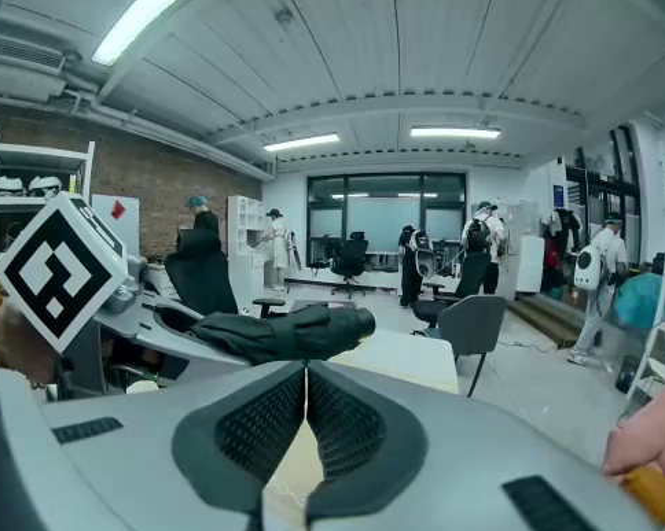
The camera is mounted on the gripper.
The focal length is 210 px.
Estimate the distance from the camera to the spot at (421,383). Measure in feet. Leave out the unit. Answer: 1.4
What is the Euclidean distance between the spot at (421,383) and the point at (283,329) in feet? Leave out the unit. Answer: 1.2
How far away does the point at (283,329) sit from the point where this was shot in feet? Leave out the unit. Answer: 0.7
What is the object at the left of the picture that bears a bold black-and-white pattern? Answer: A cube with a fiducial marker
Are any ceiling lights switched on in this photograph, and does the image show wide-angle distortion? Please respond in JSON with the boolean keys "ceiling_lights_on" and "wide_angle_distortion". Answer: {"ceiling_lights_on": true, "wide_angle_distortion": true}
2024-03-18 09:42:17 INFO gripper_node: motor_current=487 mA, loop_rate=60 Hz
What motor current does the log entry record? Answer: The log entry records a motor current of 487 mA.
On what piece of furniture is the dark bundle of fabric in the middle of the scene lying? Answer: On a table
